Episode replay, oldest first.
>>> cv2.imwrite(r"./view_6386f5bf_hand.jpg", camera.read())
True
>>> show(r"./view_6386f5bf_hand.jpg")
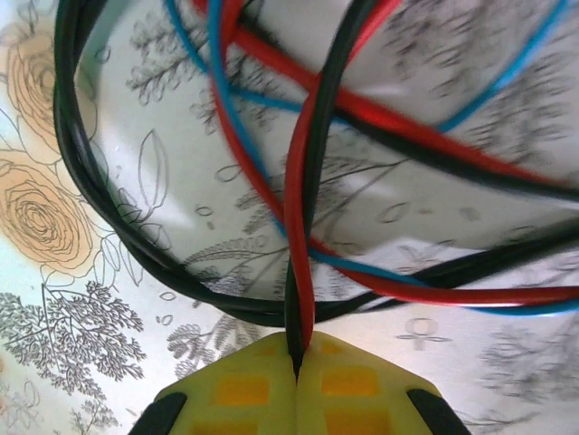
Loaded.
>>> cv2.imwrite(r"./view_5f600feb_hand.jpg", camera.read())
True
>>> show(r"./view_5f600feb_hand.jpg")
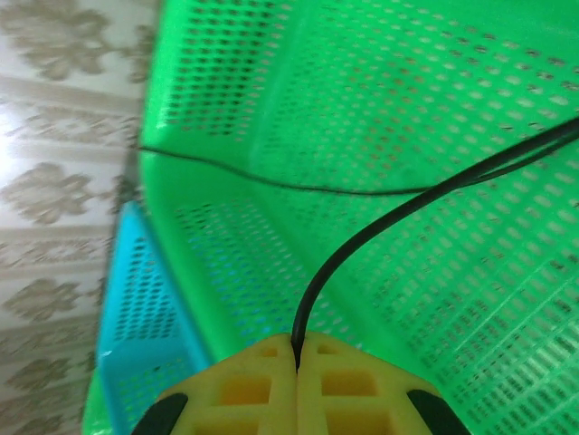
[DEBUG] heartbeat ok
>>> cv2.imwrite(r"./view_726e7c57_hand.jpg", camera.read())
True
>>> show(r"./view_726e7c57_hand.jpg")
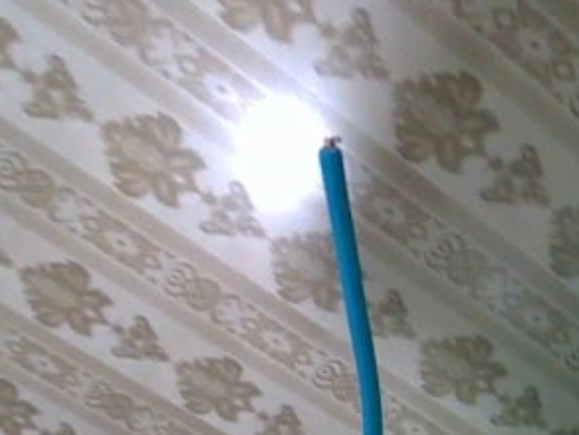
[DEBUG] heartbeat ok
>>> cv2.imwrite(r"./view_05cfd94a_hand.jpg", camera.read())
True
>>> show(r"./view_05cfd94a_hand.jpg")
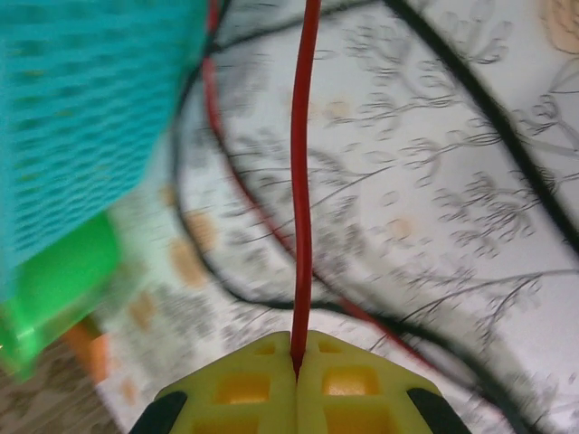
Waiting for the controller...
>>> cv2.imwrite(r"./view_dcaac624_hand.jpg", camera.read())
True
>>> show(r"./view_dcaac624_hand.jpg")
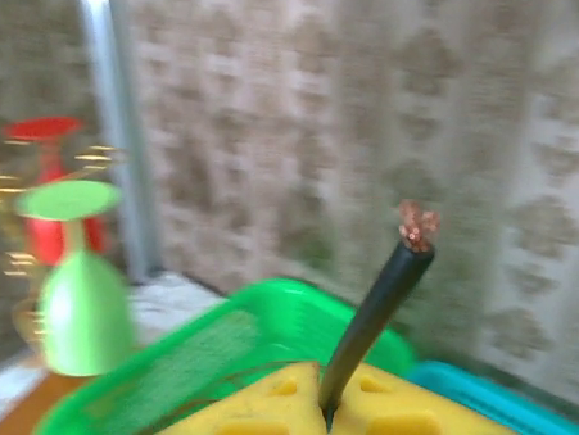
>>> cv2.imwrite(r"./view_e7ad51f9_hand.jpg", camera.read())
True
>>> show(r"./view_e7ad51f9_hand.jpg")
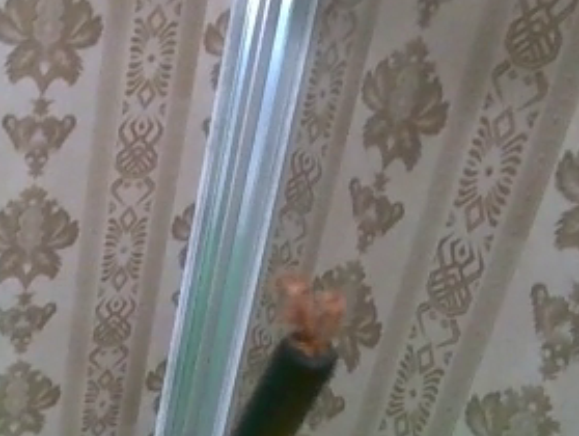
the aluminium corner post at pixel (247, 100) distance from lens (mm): 552
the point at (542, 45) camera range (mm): 405
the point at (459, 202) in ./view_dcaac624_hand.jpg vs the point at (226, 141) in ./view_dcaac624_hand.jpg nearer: point at (459, 202) in ./view_dcaac624_hand.jpg
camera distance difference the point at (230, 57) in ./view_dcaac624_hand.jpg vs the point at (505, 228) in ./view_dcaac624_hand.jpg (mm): 148
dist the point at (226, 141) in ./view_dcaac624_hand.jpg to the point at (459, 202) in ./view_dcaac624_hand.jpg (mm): 344
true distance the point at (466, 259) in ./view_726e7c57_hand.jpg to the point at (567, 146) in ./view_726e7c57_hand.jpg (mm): 103
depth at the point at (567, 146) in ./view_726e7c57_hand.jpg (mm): 485
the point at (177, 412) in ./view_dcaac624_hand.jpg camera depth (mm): 644
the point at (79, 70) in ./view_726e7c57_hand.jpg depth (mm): 521
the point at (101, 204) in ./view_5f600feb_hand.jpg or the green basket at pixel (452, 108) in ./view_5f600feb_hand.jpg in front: green basket at pixel (452, 108) in ./view_5f600feb_hand.jpg
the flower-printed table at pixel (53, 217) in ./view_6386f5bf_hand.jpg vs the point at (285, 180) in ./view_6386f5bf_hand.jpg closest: point at (285, 180) in ./view_6386f5bf_hand.jpg
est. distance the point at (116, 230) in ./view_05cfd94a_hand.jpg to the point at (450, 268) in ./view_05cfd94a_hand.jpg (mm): 289
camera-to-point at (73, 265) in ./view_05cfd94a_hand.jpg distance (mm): 281
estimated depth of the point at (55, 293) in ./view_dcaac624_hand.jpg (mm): 467
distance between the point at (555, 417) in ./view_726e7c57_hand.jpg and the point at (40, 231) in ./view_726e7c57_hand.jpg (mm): 413
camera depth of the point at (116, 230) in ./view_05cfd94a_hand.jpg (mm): 322
